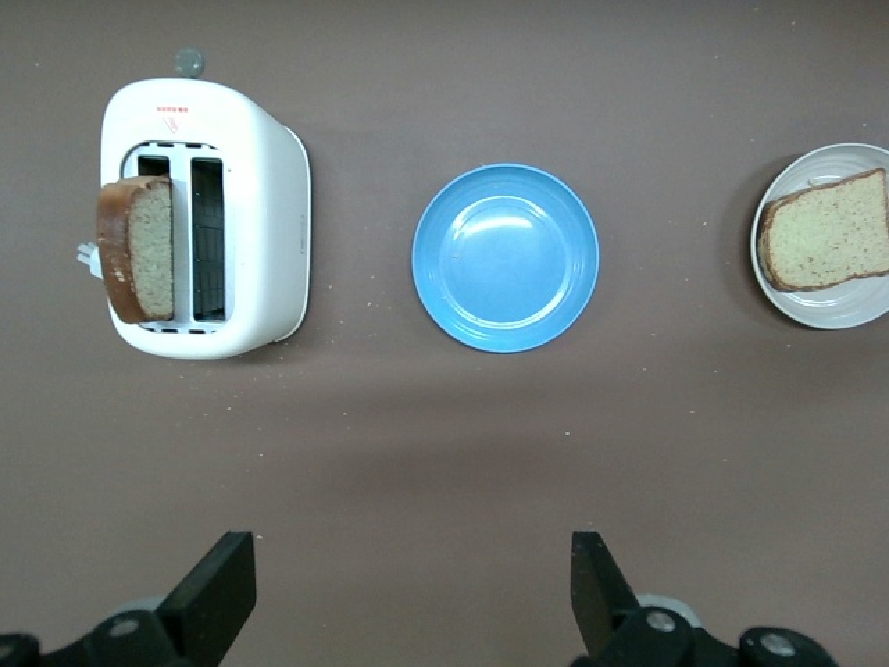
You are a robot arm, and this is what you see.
[INFO] tip-to-white toaster at (257, 223) offset: 0.144 meters left, 0.132 meters up, 0.279 meters forward
